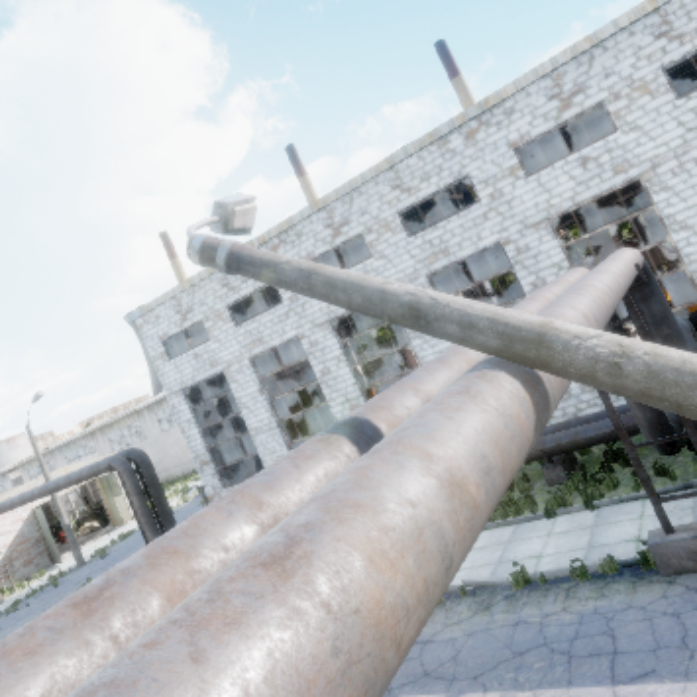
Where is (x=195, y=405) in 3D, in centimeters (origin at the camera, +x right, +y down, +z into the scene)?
(-772, 276, 3074)

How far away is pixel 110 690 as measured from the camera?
1368mm

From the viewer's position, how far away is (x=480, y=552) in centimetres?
1581

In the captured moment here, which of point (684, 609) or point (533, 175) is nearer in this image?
point (684, 609)

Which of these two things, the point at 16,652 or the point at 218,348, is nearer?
the point at 16,652

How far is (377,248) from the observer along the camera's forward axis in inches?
937

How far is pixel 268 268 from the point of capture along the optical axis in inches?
187

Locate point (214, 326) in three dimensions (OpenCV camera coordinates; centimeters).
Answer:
(-618, -104, 2806)

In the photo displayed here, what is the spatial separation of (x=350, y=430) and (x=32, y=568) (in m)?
44.0

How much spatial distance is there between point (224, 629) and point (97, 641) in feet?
2.98

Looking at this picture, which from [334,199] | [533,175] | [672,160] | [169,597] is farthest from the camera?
[334,199]

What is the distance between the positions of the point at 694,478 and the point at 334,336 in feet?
44.5

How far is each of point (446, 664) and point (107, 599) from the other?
10689 millimetres

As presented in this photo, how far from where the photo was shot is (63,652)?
2.10 metres

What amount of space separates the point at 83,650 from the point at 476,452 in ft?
5.79

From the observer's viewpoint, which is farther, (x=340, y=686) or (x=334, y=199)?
(x=334, y=199)

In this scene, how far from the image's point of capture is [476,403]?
11.0ft

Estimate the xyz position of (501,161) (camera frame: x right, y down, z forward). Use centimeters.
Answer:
(497, -627, 2121)

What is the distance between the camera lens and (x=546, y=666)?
1056cm

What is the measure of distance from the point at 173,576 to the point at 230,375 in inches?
1027

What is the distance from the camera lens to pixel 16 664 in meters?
2.01

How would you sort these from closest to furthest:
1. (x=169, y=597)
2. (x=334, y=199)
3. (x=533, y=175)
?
1. (x=169, y=597)
2. (x=533, y=175)
3. (x=334, y=199)

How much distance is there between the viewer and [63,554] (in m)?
43.3
